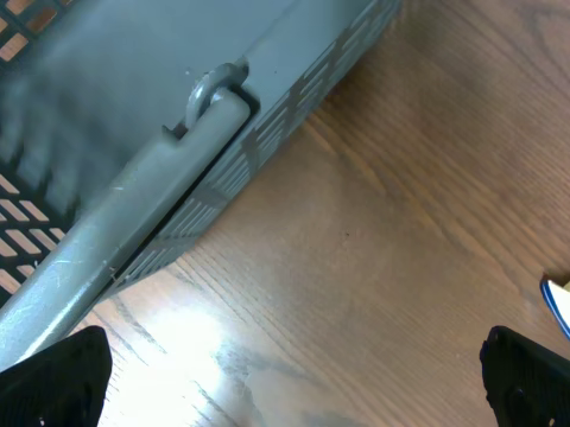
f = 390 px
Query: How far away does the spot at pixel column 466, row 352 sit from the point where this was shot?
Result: Somewhere near 0.365 metres.
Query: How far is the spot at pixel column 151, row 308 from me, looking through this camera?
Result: The spot at pixel column 151, row 308 sits about 0.355 metres away.
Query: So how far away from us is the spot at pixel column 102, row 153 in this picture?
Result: The spot at pixel column 102, row 153 sits about 0.368 metres away.
